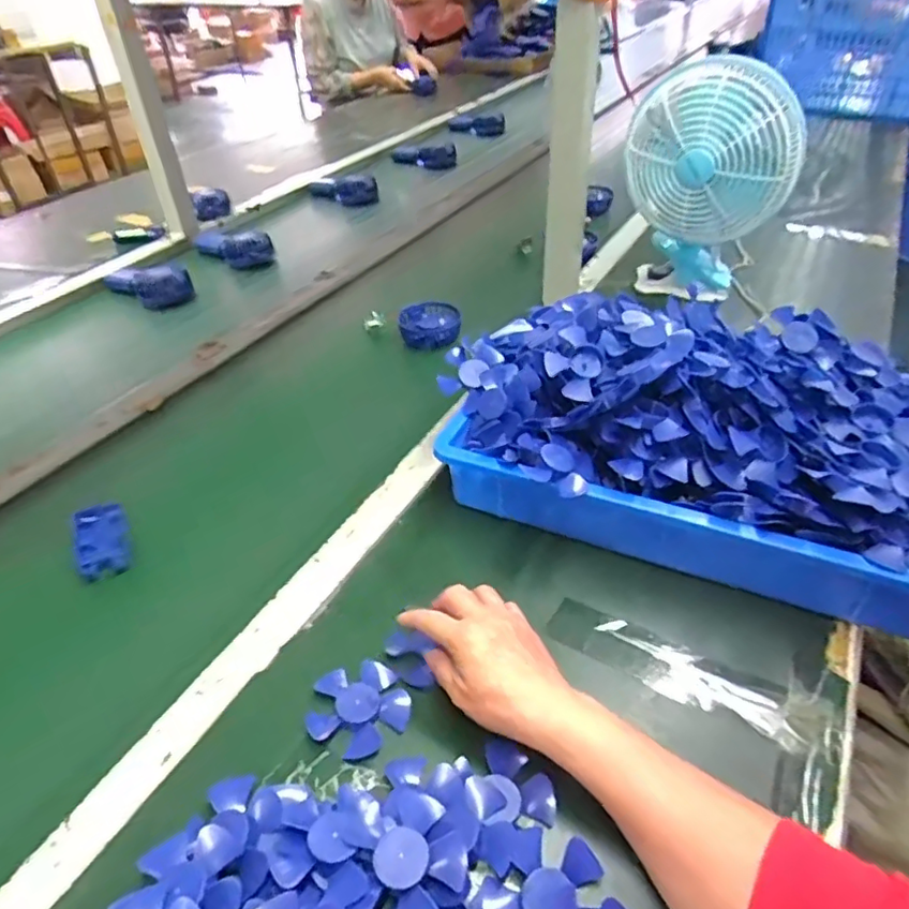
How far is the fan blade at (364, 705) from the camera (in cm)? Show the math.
Endpoints: (305, 717), (411, 716)
Real span ≈ 7.8 cm
Span in the image = sqrt((411 - 305)^2 + (717 - 716)^2) = 106 px
Focal length ≈ 630 px
Depth = focal length * real span / span in the image = 630 * 7.8 / 106 = 46.4 cm
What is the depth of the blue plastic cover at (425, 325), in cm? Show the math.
Endpoints: (397, 325), (461, 325)
Real span ≈ 9.2 cm
Span in the image = 461 - 397 = 64 px
Depth = focal length * real span / span in the image = 630 * 9.2 / 64 = 90.6 cm
